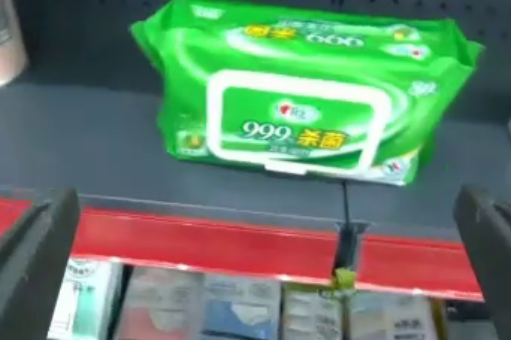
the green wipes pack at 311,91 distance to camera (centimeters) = 30.3
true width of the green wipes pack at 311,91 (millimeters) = 108
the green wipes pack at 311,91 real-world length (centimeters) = 17.9
